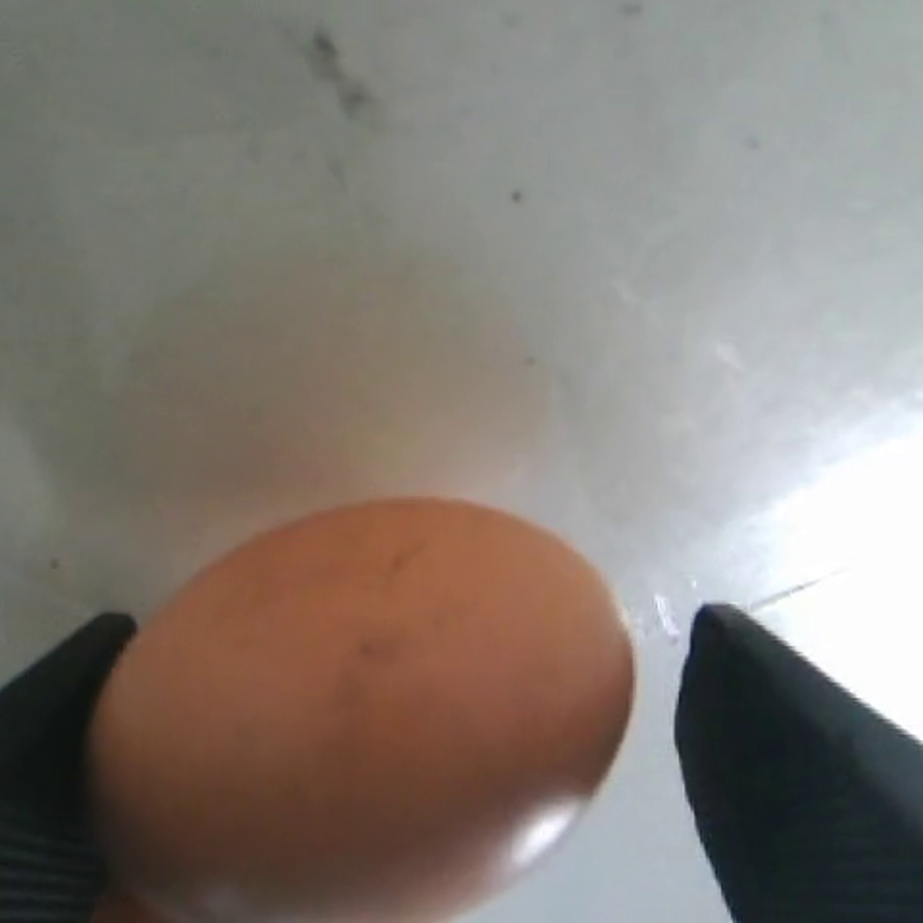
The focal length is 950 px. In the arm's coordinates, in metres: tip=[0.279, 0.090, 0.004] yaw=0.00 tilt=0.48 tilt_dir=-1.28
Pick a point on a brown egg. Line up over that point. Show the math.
Brown egg: at (374, 710)
Where the gripper would land: (401, 601)
Offset right in the picture ≈ -0.007 m
Offset up in the picture ≈ 0.027 m (measured parallel to the ground, though from here the point appears below the landing spot)
Picture right, in the arm's axes = (cos(yaw), sin(yaw)) = (cos(0.00), sin(0.00)) = (1.000, 0.000)
Picture up, in the arm's axes = (-sin(yaw), cos(yaw)) = (0.000, 1.000)
Move = offset right × picture right + offset up × picture up = -0.007 × (1.000, 0.000) + 0.027 × (0.000, 1.000) = (-0.007, 0.027) m
Target = tip + move = (0.279, 0.090) + (-0.007, 0.027) = (0.272, 0.117) m
Distance to move = √((-0.007)² + 0.027²) = 0.028 m
Lined up before moving (within 0.02 m)? 0.028 ≥ 0.02, so no
